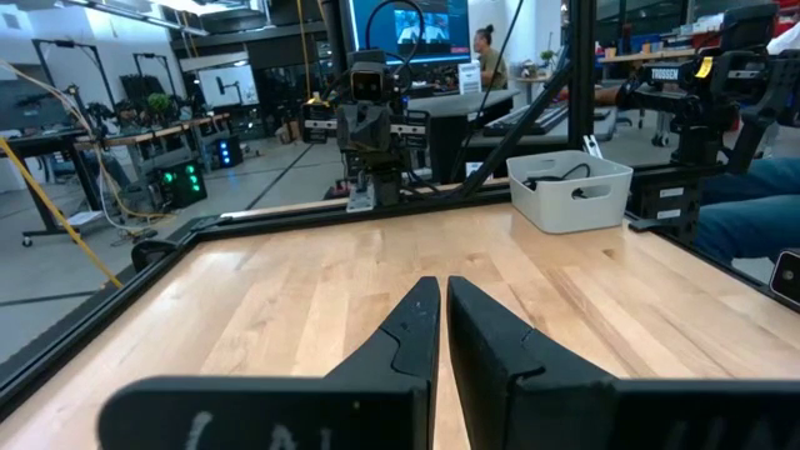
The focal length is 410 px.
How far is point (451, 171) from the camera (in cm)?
104.9
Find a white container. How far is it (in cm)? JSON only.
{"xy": [565, 213], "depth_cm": 57.7}
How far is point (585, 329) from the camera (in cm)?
38.0
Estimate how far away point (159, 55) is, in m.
4.810
